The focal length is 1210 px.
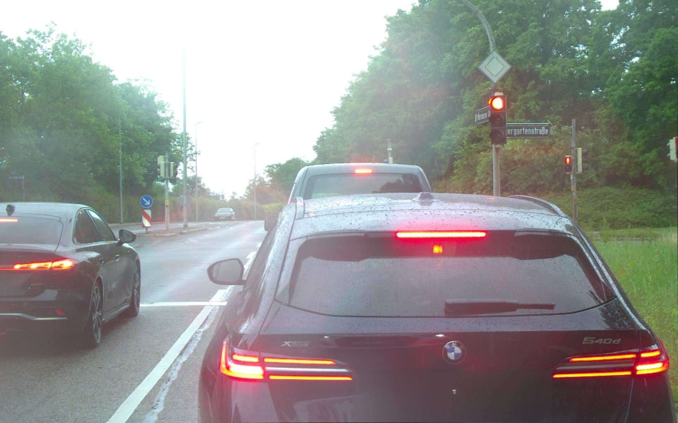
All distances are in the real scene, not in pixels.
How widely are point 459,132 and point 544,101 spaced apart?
188 inches

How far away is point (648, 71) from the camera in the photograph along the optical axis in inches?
1898

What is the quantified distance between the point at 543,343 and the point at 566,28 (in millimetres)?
56293

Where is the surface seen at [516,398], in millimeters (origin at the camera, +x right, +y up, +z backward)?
(613, -650, -4133)

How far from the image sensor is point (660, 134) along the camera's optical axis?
49.1m

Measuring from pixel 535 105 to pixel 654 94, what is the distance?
353 inches

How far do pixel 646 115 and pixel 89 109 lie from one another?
41.7 m

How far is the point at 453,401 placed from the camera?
417cm

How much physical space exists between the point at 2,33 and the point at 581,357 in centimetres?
7208

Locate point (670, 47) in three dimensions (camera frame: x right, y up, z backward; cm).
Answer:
(1324, 629, -4799)

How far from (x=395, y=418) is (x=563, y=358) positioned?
63 cm

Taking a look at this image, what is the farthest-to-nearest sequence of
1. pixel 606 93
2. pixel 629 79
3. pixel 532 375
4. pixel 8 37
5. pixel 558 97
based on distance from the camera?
pixel 8 37
pixel 558 97
pixel 606 93
pixel 629 79
pixel 532 375

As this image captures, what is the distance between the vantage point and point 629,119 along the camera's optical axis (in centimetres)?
5351

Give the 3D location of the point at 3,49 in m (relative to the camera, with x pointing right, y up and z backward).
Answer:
(-19.52, 9.18, -70.77)

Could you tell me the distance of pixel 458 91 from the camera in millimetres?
66360

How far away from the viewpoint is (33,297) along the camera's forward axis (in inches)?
436

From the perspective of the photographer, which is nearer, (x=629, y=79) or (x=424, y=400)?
(x=424, y=400)

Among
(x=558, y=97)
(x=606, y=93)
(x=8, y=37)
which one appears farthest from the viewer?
(x=8, y=37)

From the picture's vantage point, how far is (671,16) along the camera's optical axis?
166 feet

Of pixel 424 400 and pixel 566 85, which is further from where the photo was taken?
pixel 566 85

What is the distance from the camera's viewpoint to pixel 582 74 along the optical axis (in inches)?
2415

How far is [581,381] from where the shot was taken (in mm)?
4153
